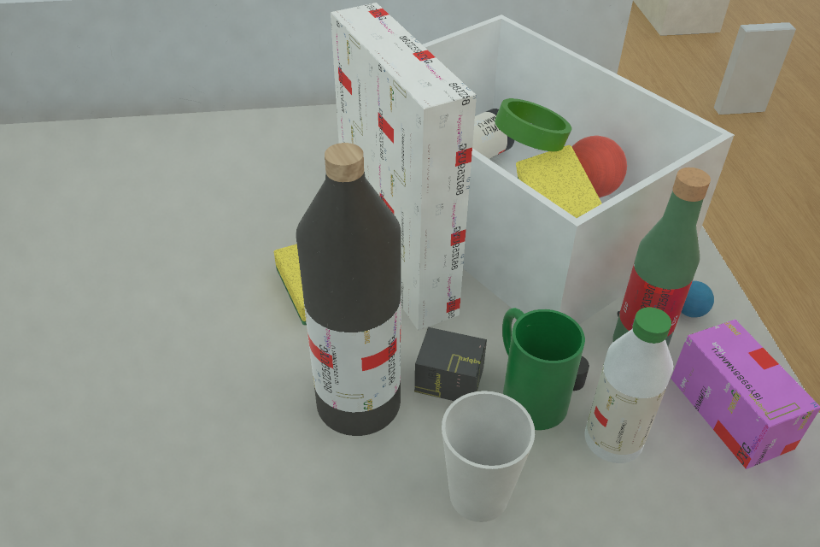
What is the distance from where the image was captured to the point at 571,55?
1.00 meters

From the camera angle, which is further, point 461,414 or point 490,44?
point 490,44

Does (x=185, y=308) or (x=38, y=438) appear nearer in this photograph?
(x=38, y=438)

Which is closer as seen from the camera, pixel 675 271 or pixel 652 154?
pixel 675 271

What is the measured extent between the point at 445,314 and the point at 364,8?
0.35 meters

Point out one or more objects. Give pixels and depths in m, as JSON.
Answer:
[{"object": "cup", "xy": [487, 443], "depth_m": 0.720}]

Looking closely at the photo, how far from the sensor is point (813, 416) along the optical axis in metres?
0.73

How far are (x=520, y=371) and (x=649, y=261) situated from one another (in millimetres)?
170

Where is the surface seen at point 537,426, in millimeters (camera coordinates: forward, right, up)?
(778, 129, -154)

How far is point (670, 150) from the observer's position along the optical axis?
940 mm

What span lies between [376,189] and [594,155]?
11.19 inches

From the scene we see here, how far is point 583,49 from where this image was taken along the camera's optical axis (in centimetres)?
125.5

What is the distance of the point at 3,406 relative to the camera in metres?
0.80

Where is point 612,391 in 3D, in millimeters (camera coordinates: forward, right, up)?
(696, 183, -107)

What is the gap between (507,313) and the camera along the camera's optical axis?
791 millimetres

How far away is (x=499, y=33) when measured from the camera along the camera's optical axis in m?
1.09

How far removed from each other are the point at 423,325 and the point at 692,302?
12.01 inches

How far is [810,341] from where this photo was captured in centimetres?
199.1
